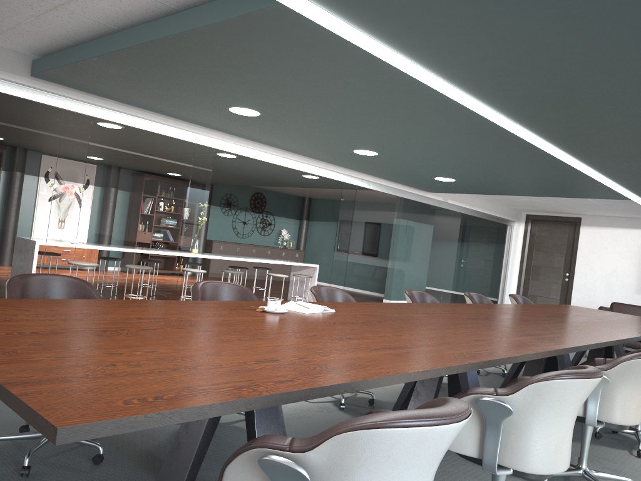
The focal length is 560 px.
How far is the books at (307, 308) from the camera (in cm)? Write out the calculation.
Edges: (282, 304), (334, 311)
Real size ≈ 28.3 cm
Size in the image = √((334 - 282)² + (311 - 304)²) = 52 px
Depth = focal length × real size / size in the image = 560 × 28.3 / 52 = 304.8 cm
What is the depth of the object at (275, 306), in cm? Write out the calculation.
Edges: (257, 308), (287, 311)
Real size ≈ 14.8 cm
Size in the image = √((287 - 257)² + (311 - 308)²) = 30 px
Depth = focal length × real size / size in the image = 560 × 14.8 / 30 = 276.3 cm
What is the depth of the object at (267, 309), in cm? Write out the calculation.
Edges: (256, 309), (282, 310)
Real size ≈ 12.6 cm
Size in the image = √((282 - 256)² + (310 - 309)²) = 26 px
Depth = focal length × real size / size in the image = 560 × 12.6 / 26 = 271.4 cm
